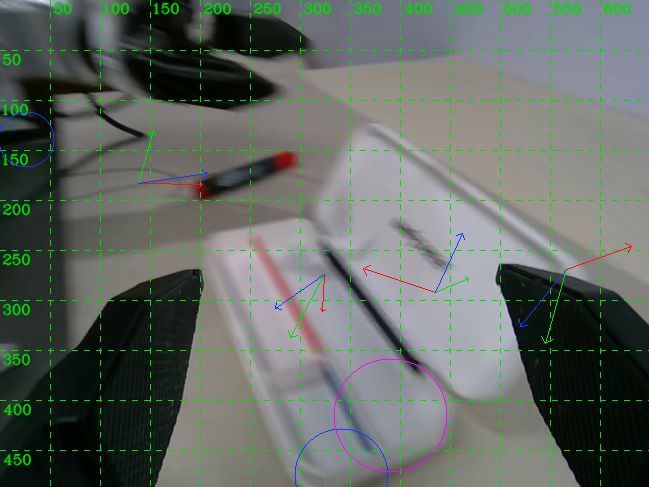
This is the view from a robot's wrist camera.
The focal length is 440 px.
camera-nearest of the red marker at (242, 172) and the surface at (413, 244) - the surface at (413, 244)
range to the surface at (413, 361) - 26.3 cm
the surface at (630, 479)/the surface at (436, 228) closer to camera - the surface at (630, 479)
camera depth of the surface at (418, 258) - 28.2 cm
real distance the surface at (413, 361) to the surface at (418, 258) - 6.5 cm
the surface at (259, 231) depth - 37.4 cm
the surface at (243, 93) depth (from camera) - 27.4 cm
